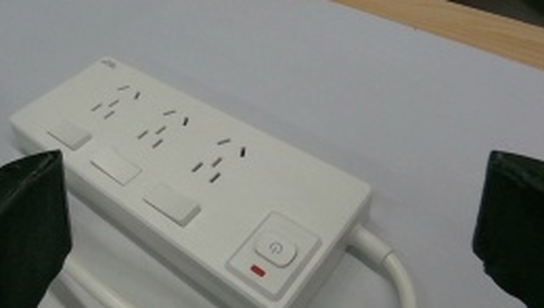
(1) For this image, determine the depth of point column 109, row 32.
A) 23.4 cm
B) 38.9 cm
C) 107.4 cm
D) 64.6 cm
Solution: B
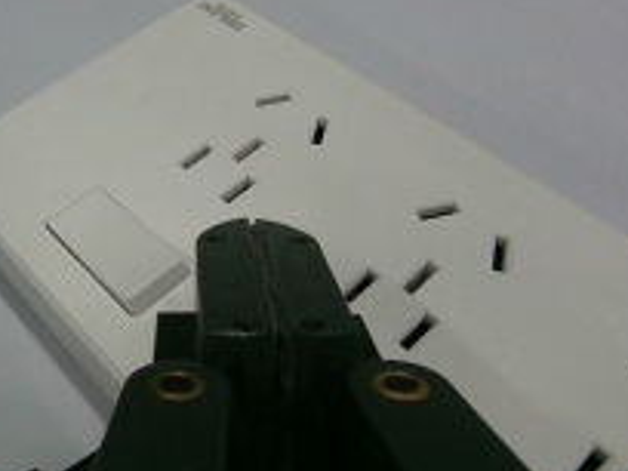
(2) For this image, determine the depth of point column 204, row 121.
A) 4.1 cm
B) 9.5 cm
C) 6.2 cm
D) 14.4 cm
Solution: D
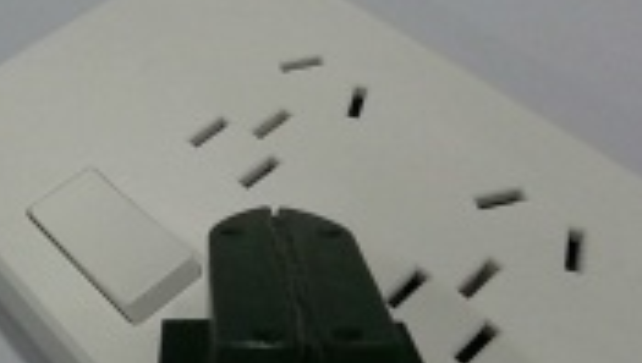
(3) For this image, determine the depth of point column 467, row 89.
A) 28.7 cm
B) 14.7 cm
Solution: B
